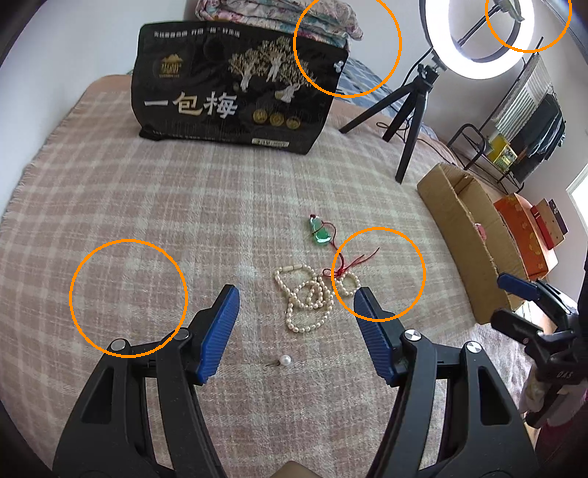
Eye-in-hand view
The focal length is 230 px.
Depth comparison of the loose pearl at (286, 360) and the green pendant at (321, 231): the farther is the green pendant.
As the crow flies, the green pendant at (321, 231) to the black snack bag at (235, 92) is eighteen centimetres.
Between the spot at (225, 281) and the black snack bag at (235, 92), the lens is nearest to the spot at (225, 281).
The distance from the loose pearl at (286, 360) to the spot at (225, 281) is eight centimetres.
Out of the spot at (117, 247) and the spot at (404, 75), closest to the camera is the spot at (117, 247).
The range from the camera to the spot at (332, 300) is nineteen centimetres.
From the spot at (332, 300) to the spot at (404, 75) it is one hundred eighty-eight centimetres.
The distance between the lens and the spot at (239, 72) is twenty centimetres.
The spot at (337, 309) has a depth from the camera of nineteen centimetres.
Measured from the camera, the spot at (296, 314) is seventeen centimetres away.
